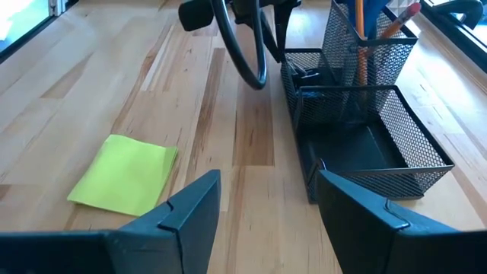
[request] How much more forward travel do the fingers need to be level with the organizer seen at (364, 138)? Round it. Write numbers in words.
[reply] Sixteen centimetres
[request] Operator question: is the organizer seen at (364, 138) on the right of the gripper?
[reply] Yes
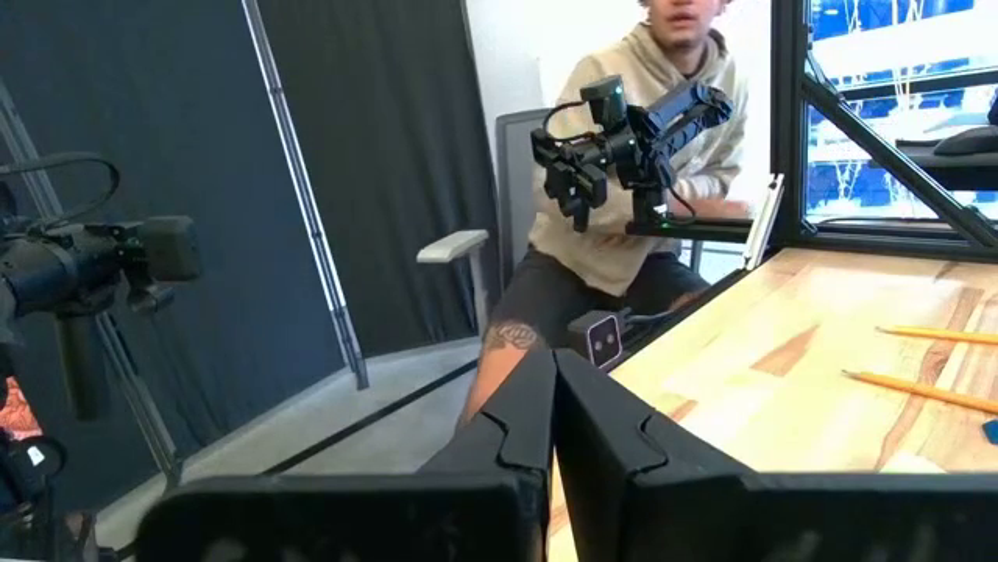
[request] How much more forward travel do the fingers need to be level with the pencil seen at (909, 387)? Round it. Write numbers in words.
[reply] Twenty-four centimetres
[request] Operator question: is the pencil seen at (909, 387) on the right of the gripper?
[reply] Yes
